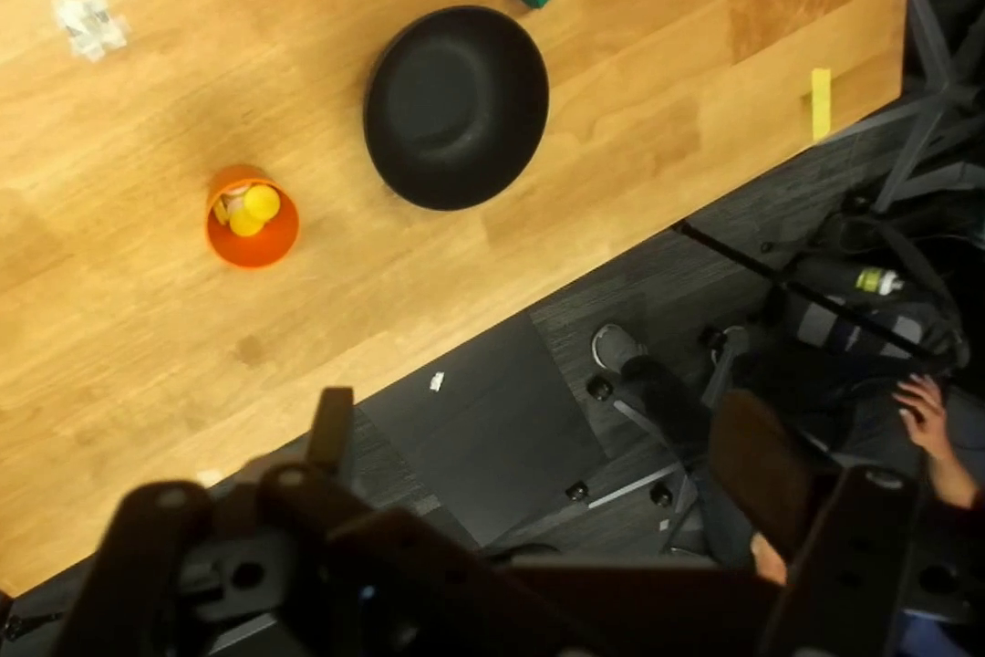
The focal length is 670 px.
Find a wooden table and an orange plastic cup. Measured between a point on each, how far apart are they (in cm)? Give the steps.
Wooden table: at (46, 318), depth ≈ 61.0 cm
Orange plastic cup: at (257, 251), depth ≈ 57.9 cm
Difference in the image plane ≈ 20.7 cm
Depth difference = 61.0 − 57.9 = 3.1 cm
Total distance = √(difference in the image plane² + depth difference²) = √(20.7² + 3.1²) = 20.9 cm
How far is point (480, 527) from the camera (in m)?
1.323
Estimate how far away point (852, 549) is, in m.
0.090
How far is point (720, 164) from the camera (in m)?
0.763
